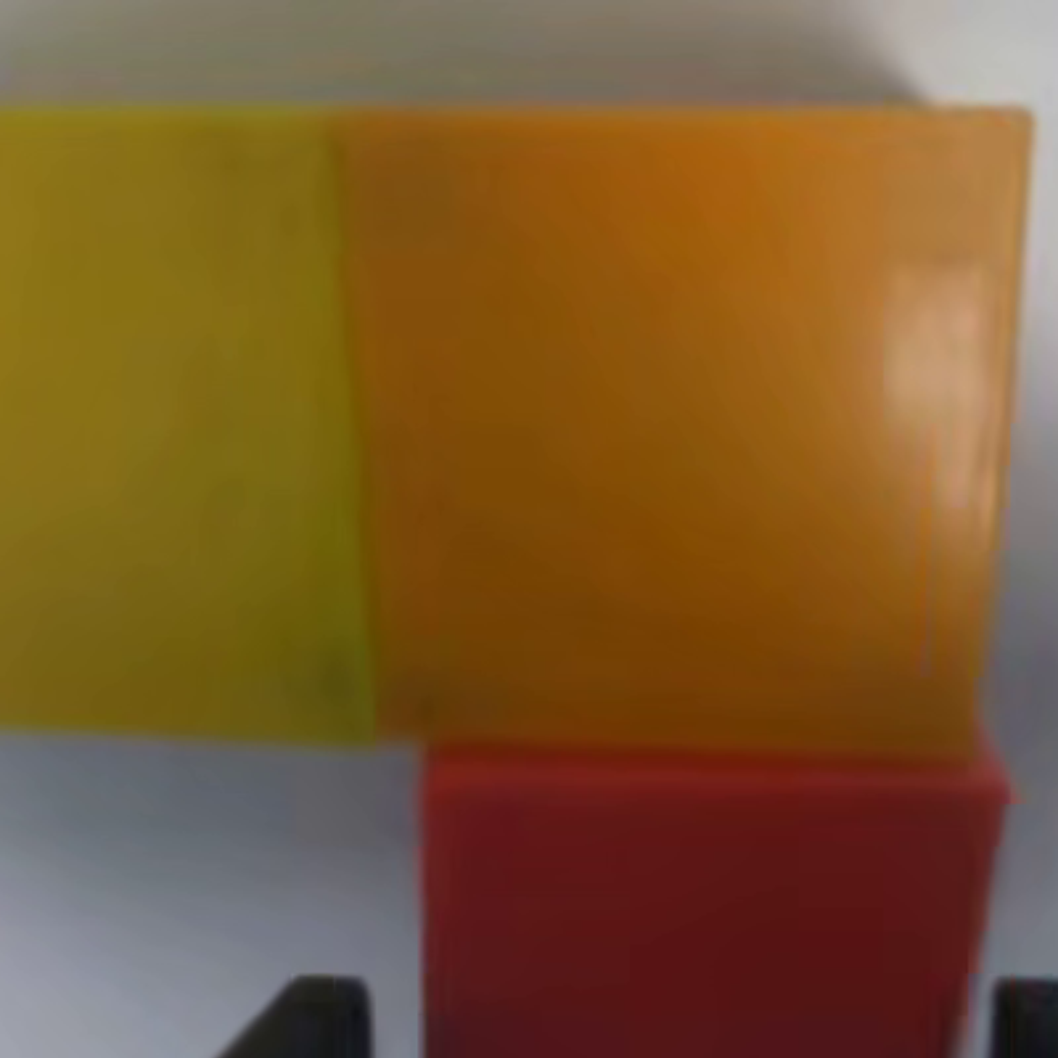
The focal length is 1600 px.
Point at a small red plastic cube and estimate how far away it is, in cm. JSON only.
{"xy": [704, 985], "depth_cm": 12.0}
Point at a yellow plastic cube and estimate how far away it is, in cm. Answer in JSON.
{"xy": [62, 411], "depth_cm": 11.1}
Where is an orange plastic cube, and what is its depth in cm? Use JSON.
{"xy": [683, 424], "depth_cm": 10.8}
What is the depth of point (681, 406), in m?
0.107
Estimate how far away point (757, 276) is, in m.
0.104
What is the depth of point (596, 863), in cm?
11.6
